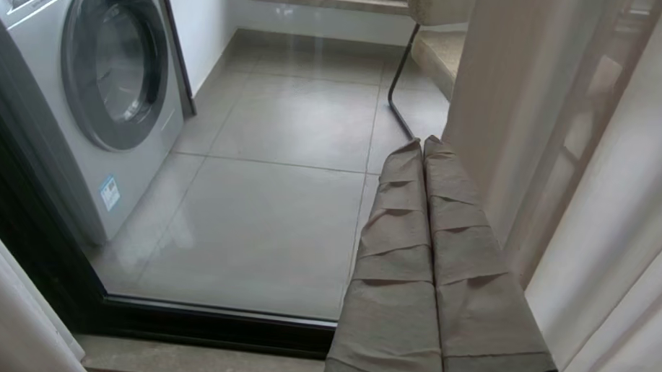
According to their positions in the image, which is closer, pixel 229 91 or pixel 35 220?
pixel 35 220

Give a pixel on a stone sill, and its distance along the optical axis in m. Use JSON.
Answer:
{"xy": [193, 360], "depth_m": 1.151}

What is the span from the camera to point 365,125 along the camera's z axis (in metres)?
1.736

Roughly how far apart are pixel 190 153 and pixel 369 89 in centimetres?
72.8

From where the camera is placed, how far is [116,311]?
3.903 feet

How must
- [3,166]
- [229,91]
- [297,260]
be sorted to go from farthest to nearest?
[229,91]
[297,260]
[3,166]

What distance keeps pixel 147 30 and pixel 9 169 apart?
24.89 inches

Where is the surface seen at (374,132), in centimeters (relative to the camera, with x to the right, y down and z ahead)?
(16.3, -19.9, 171.0)

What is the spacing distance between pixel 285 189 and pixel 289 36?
3.019ft

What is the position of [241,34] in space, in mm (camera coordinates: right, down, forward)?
(-401, -693, 2165)

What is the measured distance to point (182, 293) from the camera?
51.12 inches

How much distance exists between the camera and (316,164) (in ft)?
5.301

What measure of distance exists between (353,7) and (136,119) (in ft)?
3.530

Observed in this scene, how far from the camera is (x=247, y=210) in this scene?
1.493 meters

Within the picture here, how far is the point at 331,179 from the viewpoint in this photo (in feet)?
5.144

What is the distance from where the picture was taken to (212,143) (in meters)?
1.699

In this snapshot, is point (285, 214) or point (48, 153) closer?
point (48, 153)

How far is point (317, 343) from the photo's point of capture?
3.740 ft
